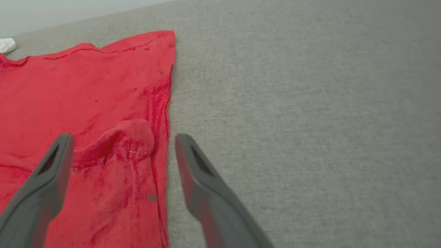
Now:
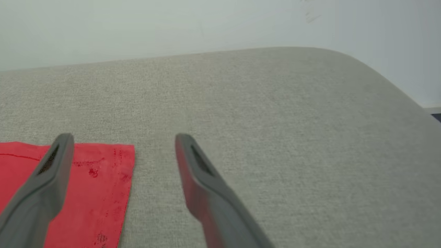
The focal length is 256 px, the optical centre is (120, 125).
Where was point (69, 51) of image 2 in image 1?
[104, 4]
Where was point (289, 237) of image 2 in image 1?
[332, 137]
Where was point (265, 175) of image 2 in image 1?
[309, 87]
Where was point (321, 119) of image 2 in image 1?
[371, 35]
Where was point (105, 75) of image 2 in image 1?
[145, 17]
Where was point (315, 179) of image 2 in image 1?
[360, 88]
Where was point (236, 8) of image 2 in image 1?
out of view
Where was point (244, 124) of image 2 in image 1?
[288, 46]
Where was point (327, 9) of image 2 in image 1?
out of view
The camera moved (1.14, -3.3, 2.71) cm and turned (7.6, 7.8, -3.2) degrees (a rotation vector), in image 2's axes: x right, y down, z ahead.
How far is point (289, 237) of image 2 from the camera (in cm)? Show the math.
Match in image 1: (332, 137)
Lens distortion: too large to triangulate
Depth ~ 16.4 cm
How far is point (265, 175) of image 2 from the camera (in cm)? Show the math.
Match in image 1: (309, 87)
Lens distortion: small
Corrected for the turn = (309, 87) rotated by (-7.6, -7.8, 3.2) degrees = (259, 132)
Parallax in y = 132 - 175 = -43 px
Pixels from centre = 132 - 125 = 7 px
Depth = (focal length * move down - pixels from centre * move ahead) / parallax = (256 * (-3.3) - 7 * 2.71) / (-43) = (-844.8 - 18.97) / (-43) = -863.77 / (-43) = 20.1 cm
